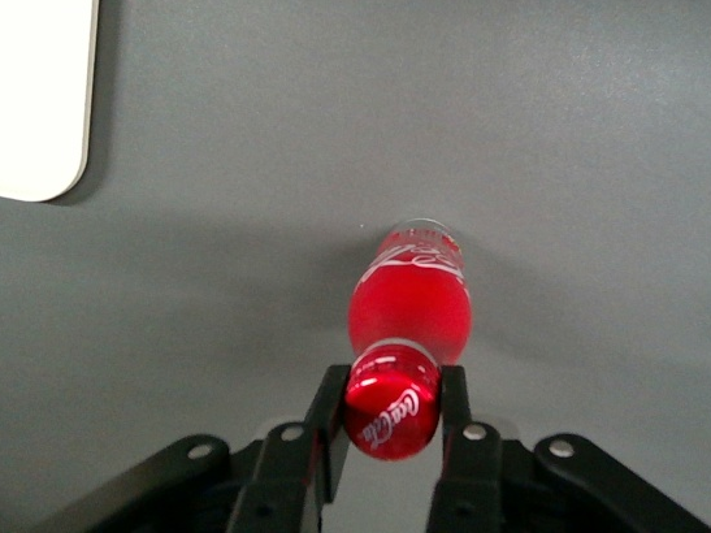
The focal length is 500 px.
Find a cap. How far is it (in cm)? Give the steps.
Pixel: (393, 408)
Edges: (389, 459), (393, 340)
Size in the image = √((393 - 389)² + (459 - 340)²) = 119 px
Actual size ≈ 3.1 cm
Distance from the camera = focal length · actual size / size in the image = 500 · 3.1 / 119 = 13.0 cm
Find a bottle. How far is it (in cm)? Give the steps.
Pixel: (410, 312)
Edges: (350, 337), (465, 342)
Size in the image = √((465 - 350)² + (342 - 337)²) = 115 px
Actual size ≈ 4.4 cm
Distance from the camera = focal length · actual size / size in the image = 500 · 4.4 / 115 = 19.1 cm
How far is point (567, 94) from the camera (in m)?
0.30
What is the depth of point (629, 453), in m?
0.33
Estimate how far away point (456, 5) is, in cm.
29.1
